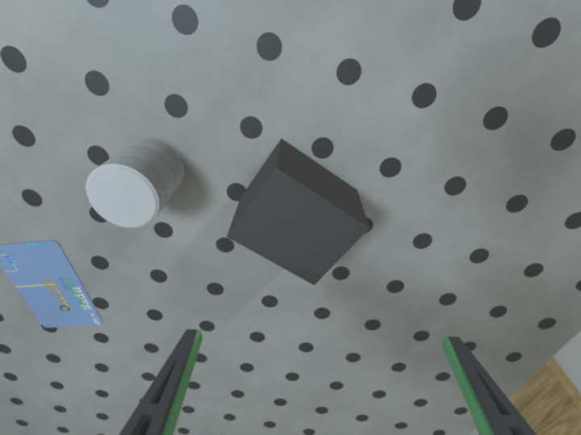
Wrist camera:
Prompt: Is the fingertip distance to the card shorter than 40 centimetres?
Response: Yes.

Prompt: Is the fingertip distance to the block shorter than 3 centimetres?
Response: No.

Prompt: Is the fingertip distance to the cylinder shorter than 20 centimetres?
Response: Yes.

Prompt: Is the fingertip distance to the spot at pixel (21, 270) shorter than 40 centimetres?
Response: Yes.

